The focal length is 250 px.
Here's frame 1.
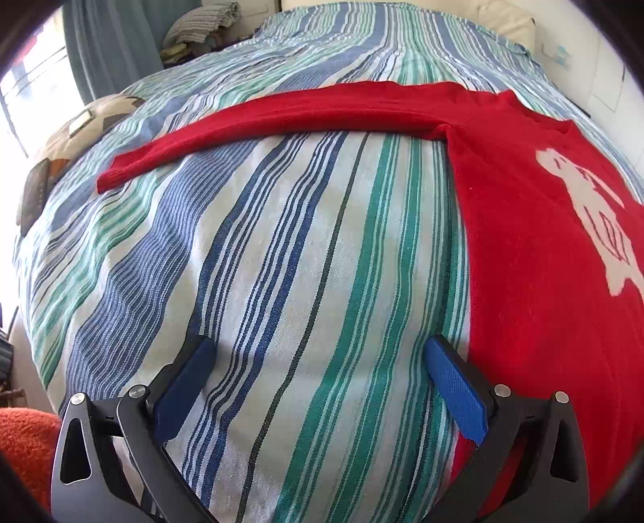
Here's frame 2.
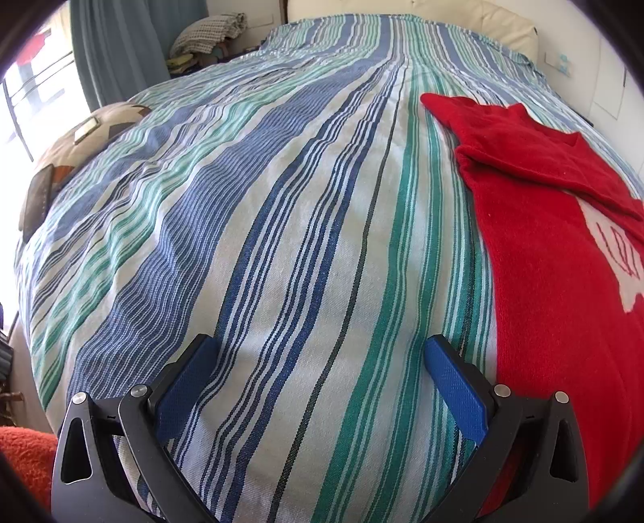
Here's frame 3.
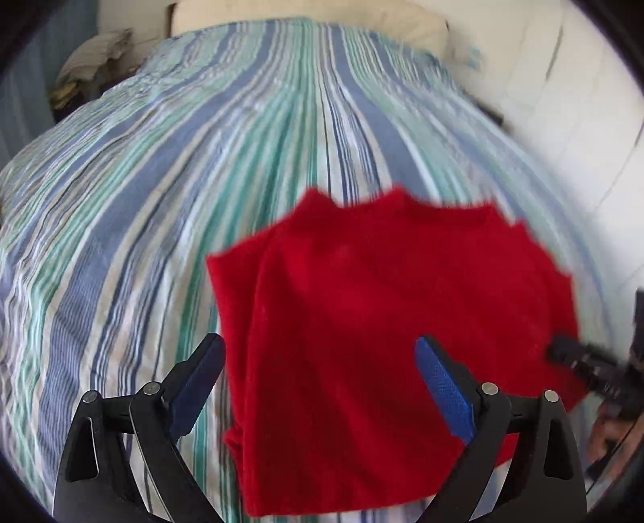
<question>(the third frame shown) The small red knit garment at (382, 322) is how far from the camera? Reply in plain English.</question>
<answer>Seen from the camera, the small red knit garment at (382, 322) lies at a depth of 14.9 cm.</answer>
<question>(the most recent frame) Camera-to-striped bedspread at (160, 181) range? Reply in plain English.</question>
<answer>Along the camera's viewing axis, the striped bedspread at (160, 181) is 23.1 cm out.</answer>
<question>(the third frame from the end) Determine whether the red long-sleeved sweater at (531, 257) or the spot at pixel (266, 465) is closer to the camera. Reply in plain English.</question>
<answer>The red long-sleeved sweater at (531, 257) and the spot at pixel (266, 465) differ in depth, and the closer of them is the spot at pixel (266, 465).</answer>
